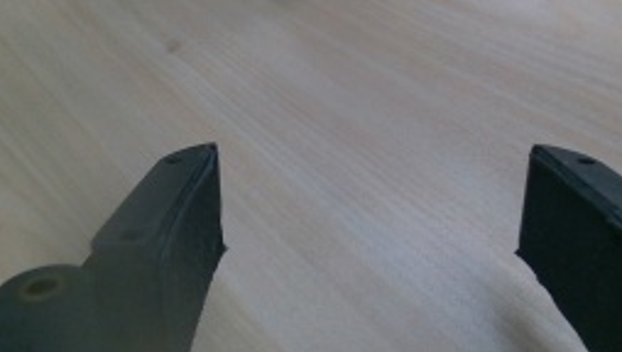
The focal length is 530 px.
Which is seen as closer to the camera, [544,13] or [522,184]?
[522,184]

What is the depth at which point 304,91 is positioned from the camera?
0.553ft

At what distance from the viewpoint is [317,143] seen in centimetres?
15.7

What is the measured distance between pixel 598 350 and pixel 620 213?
2.1 cm

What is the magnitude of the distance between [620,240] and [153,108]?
14.7 centimetres

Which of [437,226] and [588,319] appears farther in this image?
[437,226]

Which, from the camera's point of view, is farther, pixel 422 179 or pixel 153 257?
pixel 422 179

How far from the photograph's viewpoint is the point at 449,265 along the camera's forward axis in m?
0.130

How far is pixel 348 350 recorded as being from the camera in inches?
4.92

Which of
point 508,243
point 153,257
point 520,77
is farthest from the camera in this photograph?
point 520,77

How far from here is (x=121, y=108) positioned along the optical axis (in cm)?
18.2

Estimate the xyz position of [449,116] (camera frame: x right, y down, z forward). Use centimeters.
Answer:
(4.0, -1.7, 15.2)

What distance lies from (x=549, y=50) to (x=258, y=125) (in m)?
0.092

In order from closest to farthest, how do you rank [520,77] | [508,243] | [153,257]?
[153,257]
[508,243]
[520,77]

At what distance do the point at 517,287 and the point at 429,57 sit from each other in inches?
2.99

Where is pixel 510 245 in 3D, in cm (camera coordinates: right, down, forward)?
(4.9, 1.7, 12.9)

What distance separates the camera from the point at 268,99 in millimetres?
170

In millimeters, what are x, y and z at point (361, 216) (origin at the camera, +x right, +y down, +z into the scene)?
(13, 11, 142)

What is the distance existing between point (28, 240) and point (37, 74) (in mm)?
72

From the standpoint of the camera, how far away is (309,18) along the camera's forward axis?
0.609 ft

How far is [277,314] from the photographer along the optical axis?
13.3 cm

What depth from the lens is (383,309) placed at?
0.420ft

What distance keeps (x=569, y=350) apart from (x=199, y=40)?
0.151 meters
